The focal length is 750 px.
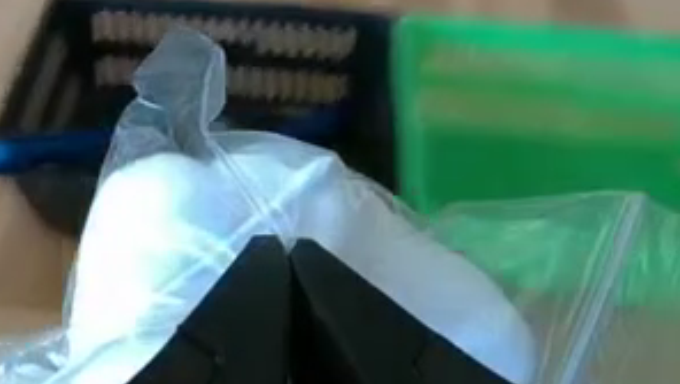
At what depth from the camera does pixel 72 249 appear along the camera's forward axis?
29.2 cm

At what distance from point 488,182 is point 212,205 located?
247mm

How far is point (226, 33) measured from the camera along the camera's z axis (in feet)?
1.083

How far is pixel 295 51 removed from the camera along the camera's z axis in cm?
33.8

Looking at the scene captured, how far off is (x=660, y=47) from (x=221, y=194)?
275 millimetres

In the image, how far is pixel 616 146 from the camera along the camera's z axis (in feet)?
1.209

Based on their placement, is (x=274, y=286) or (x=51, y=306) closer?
(x=274, y=286)

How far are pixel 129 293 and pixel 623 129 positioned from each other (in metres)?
0.307

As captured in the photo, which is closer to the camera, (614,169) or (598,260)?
(598,260)

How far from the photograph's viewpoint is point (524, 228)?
0.324m

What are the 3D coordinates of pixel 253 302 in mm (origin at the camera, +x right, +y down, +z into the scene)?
(-10, 12, 83)

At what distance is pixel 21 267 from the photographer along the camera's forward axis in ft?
0.928

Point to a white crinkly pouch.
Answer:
[233,242]

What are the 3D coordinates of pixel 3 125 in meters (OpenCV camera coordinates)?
(-0.124, -0.024, 0.257)

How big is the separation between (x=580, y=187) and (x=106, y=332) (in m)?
0.282

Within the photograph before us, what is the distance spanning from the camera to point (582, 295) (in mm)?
311

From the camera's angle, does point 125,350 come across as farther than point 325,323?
Yes

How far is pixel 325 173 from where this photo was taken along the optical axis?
0.407 feet
